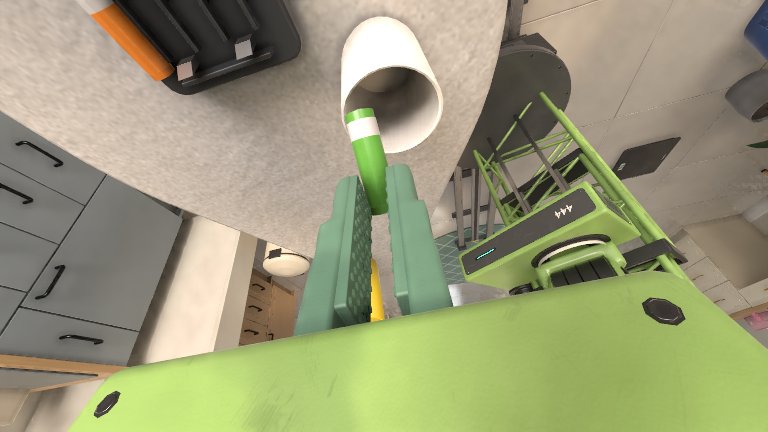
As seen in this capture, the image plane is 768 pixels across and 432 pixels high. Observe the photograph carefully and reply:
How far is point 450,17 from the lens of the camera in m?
0.185

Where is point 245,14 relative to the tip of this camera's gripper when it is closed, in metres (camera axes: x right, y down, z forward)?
(-0.074, -0.091, 0.009)

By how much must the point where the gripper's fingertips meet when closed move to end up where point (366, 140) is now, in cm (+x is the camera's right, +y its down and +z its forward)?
(-0.5, -1.2, -1.9)

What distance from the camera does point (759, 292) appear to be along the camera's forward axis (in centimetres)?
202.3

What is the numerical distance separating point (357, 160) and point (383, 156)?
1.3cm

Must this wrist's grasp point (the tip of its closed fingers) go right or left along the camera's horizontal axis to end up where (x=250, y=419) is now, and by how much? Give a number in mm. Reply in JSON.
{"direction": "left", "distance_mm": 17}

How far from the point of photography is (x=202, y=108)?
0.217 metres

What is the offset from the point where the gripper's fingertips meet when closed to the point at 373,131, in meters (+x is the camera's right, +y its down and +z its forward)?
(-0.001, -0.017, -0.018)

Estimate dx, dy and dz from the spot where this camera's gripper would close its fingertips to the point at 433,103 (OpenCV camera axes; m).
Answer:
(0.034, -0.047, 0.026)

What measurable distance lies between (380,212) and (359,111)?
4.7 cm

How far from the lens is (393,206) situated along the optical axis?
0.322 ft

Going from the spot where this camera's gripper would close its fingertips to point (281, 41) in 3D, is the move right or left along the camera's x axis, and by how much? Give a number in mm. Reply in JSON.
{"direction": "left", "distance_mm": 61}

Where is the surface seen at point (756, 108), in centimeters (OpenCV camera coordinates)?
(168.6, -48.6, 123.9)

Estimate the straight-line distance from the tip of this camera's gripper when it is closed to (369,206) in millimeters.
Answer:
22

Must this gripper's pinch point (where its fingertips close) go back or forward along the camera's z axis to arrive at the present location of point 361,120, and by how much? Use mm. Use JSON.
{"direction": "back", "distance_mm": 20}

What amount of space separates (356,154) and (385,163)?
1.4cm

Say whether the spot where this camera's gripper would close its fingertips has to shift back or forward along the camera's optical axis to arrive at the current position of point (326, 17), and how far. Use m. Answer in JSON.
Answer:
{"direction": "forward", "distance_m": 0.033}

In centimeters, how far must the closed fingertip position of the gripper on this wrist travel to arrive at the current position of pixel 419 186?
18.5

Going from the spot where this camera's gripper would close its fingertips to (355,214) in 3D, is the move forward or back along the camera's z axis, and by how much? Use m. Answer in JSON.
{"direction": "back", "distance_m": 0.041}

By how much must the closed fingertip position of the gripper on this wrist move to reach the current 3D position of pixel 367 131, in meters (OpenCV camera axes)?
(-0.004, -0.016, -0.019)
